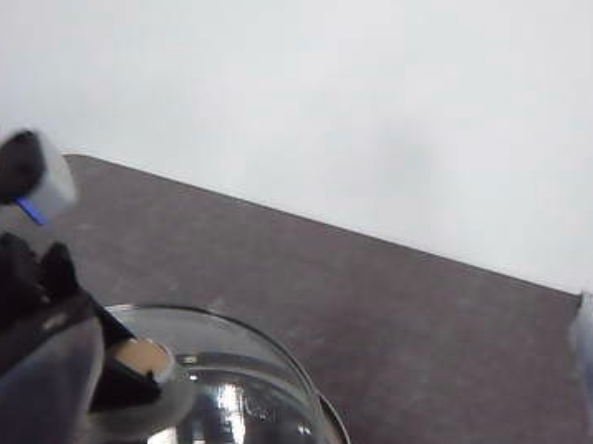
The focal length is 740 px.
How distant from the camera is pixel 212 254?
0.954 meters

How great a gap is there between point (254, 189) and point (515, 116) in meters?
0.389

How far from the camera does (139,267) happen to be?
36.70 inches

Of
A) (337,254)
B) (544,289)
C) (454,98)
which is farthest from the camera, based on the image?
(337,254)

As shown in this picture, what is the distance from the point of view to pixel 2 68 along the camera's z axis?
1.140 meters

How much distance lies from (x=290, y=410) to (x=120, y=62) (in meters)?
0.624

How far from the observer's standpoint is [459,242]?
0.916 m

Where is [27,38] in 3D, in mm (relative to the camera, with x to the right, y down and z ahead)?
(-386, -264, 1085)

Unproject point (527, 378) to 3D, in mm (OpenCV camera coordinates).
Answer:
(30, 20, 97)

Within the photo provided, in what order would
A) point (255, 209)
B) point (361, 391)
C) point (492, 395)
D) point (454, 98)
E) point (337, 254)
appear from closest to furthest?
point (492, 395) < point (361, 391) < point (454, 98) < point (337, 254) < point (255, 209)

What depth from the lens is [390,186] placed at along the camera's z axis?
36.32 inches

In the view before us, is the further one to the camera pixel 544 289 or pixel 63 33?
pixel 63 33

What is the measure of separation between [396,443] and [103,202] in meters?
0.553

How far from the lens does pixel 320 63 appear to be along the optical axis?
0.876m

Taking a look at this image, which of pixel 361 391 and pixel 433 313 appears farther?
pixel 433 313

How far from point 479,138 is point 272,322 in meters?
0.312

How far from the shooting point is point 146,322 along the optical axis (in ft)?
1.983

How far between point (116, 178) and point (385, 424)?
0.578 metres

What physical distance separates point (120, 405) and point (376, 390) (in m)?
0.695

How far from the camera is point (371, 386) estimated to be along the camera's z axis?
76.5 cm

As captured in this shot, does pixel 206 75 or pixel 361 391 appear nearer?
pixel 361 391

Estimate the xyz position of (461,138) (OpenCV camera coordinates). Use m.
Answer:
(0.188, -0.096, 0.840)

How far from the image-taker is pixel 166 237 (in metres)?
0.982
